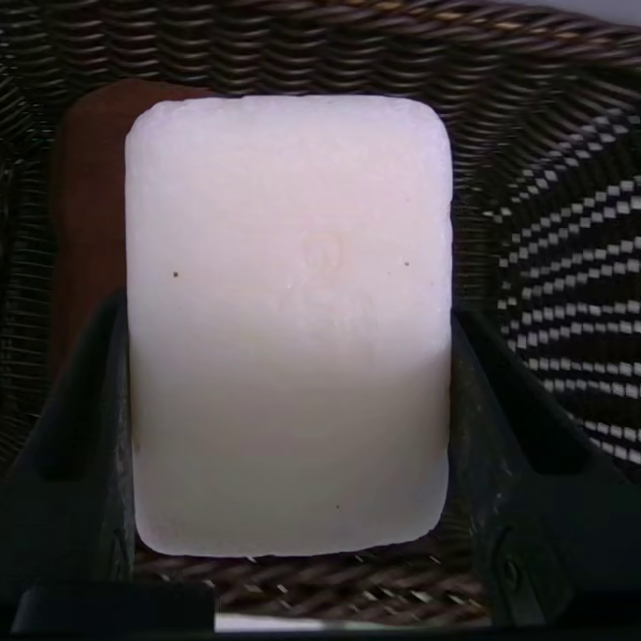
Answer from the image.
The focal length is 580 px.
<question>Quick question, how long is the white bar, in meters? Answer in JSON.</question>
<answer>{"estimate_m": 0.088}</answer>
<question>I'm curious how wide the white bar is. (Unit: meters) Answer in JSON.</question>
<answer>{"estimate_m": 0.062}</answer>
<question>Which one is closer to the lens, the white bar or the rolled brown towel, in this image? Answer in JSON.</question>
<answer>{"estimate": "white bar"}</answer>
